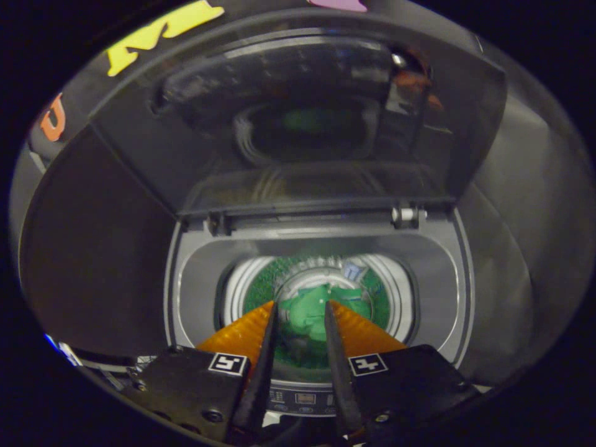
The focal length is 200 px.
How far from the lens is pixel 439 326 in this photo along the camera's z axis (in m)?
0.144

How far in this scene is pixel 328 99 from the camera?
4.30 inches

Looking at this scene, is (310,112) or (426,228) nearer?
(310,112)

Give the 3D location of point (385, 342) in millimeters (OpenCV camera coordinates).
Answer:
(47, 74, 81)

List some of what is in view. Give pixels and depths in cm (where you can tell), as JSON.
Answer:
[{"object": "washing machine", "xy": [195, 298]}, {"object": "green clothes", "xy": [311, 310]}, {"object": "raised lid", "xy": [302, 125], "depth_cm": 13.1}]

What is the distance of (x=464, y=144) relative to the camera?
0.121 meters

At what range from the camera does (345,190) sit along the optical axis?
0.642 ft

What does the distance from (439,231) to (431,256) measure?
35 millimetres

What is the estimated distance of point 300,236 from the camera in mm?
220

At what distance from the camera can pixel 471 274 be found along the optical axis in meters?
0.143

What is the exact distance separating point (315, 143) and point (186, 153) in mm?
114

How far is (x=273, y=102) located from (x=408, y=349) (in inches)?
7.16

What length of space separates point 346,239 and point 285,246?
0.073 meters

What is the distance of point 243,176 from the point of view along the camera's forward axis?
0.178m

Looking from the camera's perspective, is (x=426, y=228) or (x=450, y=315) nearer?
(x=450, y=315)

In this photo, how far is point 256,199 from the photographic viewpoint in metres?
0.207

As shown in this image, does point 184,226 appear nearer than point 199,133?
No

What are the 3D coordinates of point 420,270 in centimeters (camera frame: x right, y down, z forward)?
(14.8, 6.5, 20.4)
